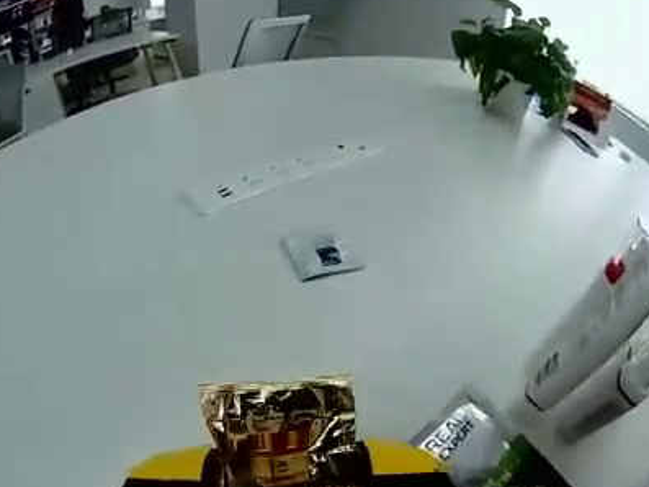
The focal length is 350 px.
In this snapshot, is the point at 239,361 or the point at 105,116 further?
the point at 105,116

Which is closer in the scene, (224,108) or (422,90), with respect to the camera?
(224,108)

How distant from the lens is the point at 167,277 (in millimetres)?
298

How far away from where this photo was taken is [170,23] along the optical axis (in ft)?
7.417

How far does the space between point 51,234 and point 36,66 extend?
257.7 centimetres

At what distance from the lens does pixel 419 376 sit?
0.249 meters

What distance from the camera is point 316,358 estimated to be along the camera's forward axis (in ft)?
0.832

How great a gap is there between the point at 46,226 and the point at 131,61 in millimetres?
2892

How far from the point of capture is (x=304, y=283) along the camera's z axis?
1.011 feet

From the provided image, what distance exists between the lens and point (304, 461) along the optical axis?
0.344 feet

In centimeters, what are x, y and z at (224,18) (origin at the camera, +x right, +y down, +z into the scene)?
(-69.9, -178.1, 219.9)

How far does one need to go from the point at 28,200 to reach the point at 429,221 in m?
0.570

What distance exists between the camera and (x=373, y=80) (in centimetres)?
86.6

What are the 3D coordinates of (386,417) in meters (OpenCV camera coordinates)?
(0.047, 0.122, 0.222)

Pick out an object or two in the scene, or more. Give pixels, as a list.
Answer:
- bottles [604,330]

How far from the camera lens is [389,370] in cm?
25.2

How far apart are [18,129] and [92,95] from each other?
1.775 metres

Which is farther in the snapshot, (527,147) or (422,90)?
(422,90)
